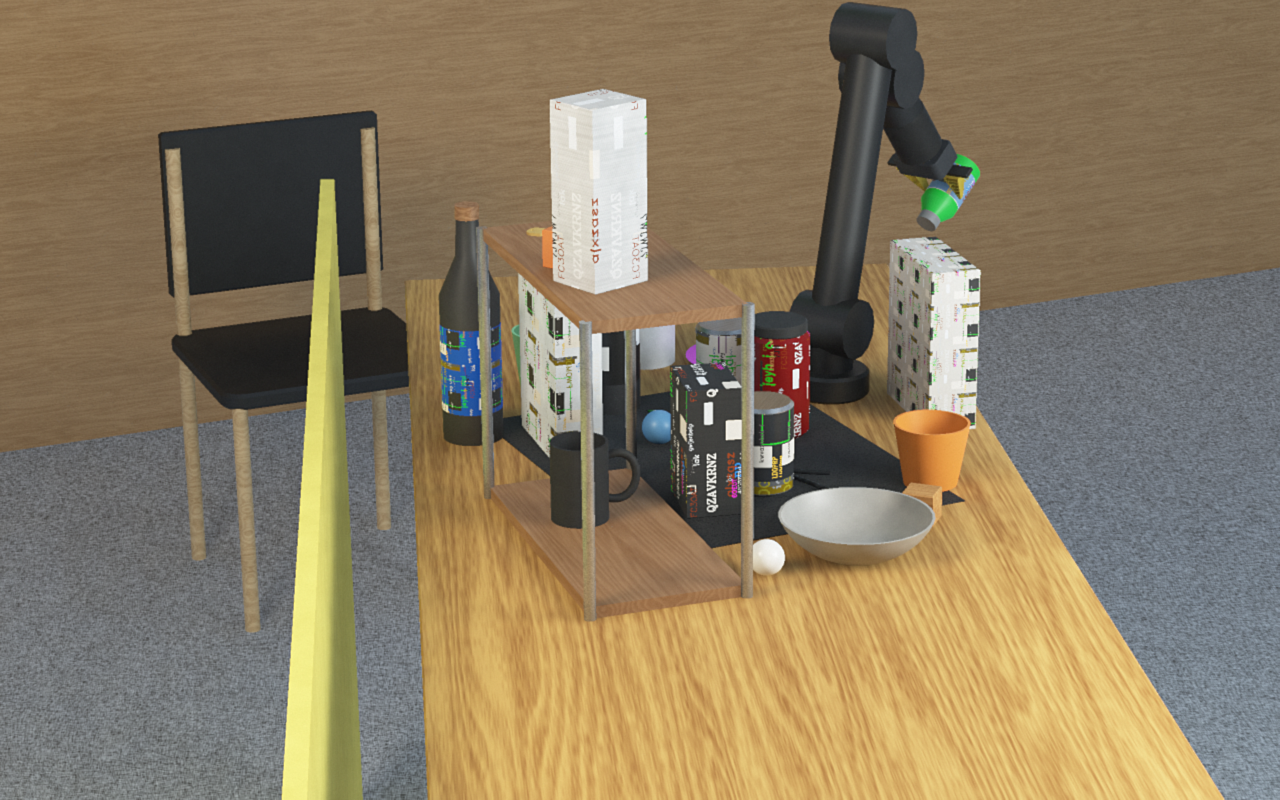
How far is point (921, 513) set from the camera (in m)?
3.15

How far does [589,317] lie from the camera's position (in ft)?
9.40

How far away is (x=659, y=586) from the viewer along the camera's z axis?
3.00m

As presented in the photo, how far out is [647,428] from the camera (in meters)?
3.45

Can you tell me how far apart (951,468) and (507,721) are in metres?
0.79

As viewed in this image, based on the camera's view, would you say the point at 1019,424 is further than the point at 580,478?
Yes

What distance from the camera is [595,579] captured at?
2941 mm

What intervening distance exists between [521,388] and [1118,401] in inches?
118.35

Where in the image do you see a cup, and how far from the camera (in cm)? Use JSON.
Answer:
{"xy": [931, 446], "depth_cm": 327.3}

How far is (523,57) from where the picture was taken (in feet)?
20.43

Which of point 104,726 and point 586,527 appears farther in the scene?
point 104,726

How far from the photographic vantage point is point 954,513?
3242 millimetres

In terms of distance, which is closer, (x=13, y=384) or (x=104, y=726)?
(x=104, y=726)

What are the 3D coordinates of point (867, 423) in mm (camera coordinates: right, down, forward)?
(289, 30, 3539)

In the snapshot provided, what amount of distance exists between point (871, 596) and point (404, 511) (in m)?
2.75

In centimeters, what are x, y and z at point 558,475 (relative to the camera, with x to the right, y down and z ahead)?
(-9.2, 8.6, 315.4)

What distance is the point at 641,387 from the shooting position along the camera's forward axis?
368.1cm

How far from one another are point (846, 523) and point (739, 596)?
0.747ft
